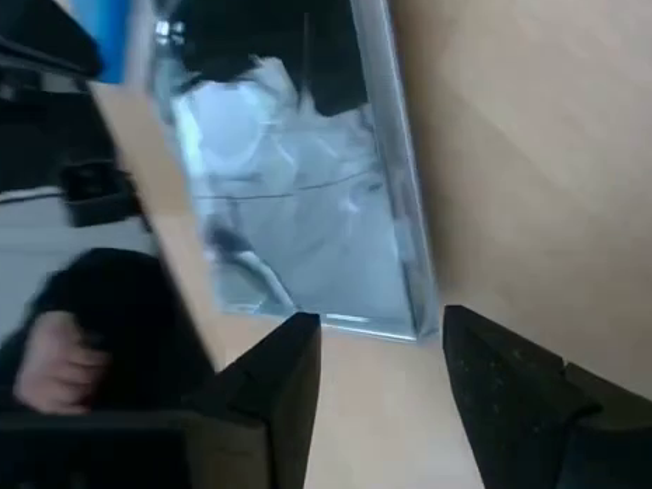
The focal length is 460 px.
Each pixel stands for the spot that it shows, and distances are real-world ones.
direct distance the point at (628,86)–the point at (250,408) ... 77 millimetres
the point at (250,408) vs the point at (515,163) farther ... the point at (515,163)
measured depth of the point at (578,261) ... 84 millimetres
camera range to the point at (463,259) ... 105 millimetres
camera-to-point at (306,345) distance ... 82 millimetres
